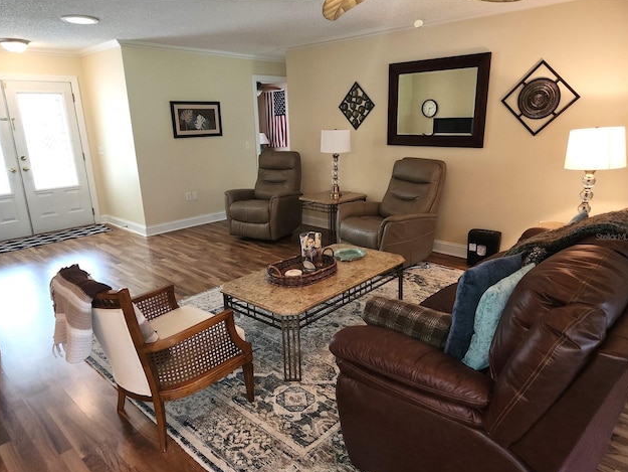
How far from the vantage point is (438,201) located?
13.3 feet

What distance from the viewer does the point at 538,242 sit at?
1585 mm

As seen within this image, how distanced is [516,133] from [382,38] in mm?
1786

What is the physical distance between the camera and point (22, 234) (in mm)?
5493

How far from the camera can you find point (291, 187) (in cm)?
521

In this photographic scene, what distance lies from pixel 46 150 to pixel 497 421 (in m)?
6.31

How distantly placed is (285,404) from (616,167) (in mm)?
2702

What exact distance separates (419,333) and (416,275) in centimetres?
228

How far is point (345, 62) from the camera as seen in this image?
483cm

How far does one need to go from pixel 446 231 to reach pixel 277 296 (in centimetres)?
277

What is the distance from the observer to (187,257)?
4.51 metres

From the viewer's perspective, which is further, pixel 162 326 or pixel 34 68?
pixel 34 68

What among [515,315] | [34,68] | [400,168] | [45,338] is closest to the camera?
[515,315]

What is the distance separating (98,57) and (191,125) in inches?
54.8

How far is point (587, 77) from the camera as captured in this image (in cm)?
335

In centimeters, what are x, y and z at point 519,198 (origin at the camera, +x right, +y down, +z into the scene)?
(194, -35, 386)

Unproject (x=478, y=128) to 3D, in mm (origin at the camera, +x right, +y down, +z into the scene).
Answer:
(1593, -1040, 3958)

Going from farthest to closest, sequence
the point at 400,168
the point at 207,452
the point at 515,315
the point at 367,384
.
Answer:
the point at 400,168 → the point at 207,452 → the point at 367,384 → the point at 515,315

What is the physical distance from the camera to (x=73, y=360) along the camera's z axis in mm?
1671

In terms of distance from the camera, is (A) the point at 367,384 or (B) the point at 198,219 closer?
(A) the point at 367,384

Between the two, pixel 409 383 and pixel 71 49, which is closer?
pixel 409 383

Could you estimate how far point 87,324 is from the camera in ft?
5.34

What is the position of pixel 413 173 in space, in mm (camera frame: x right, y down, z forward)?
(1012, -635, 4165)
